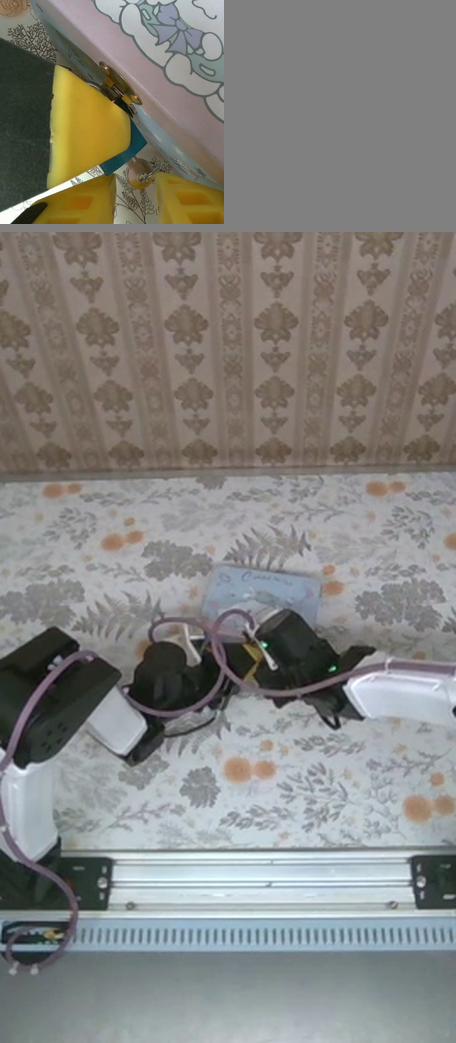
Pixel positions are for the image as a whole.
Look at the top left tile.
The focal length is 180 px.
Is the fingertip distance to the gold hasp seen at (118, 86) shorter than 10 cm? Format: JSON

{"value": true}

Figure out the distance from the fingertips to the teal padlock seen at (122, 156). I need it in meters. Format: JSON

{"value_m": 0.023}

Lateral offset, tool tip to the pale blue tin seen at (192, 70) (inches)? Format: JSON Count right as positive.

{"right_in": 0.8}

